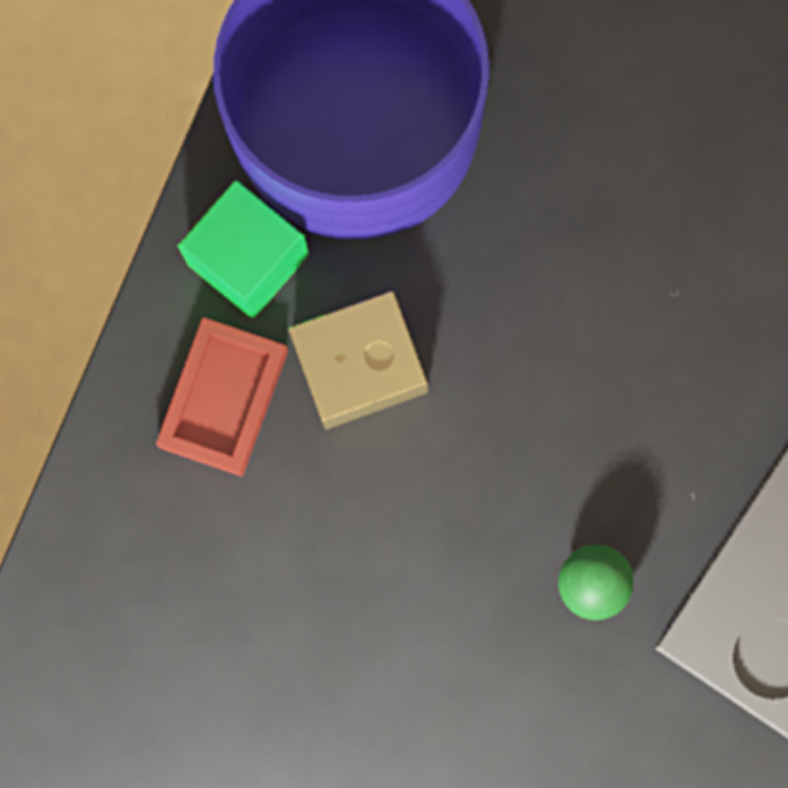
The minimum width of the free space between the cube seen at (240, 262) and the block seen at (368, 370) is 2.6 cm.
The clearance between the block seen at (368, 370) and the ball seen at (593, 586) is 12.8 cm.
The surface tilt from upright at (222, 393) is 90°.
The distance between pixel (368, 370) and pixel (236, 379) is 8.3 cm.
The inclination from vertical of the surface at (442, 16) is 2°.
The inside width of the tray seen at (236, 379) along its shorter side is 3.7 cm.
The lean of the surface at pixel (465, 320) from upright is 90°.
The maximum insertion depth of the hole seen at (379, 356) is 0.4 cm.
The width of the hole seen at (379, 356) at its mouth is 1.7 cm.
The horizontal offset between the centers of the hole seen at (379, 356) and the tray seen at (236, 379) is 9.4 cm.
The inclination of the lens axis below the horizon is 81°.
